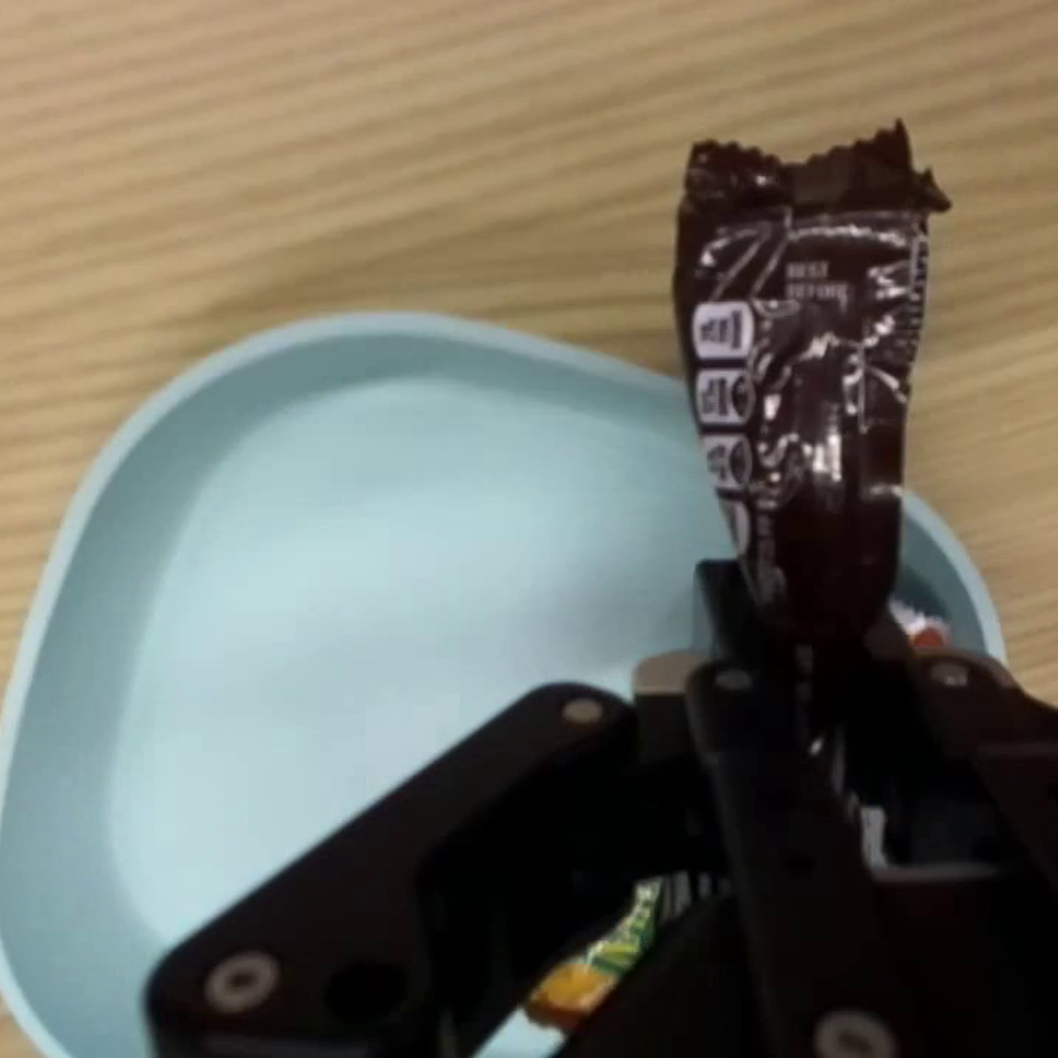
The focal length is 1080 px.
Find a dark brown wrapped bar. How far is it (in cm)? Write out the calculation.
Position in the image: (813, 398)
Opposite edges: (687, 380), (907, 411)
Size in the image = √((907 − 687)² + (411 − 380)²) = 222 px
True size ≈ 2.9 cm
Depth = focal length × true size ÷ size in the image = 1080 × 2.9 ÷ 222 = 14.1 cm
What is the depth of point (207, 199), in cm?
19.8
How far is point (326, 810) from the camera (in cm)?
23.9
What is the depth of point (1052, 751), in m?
0.104
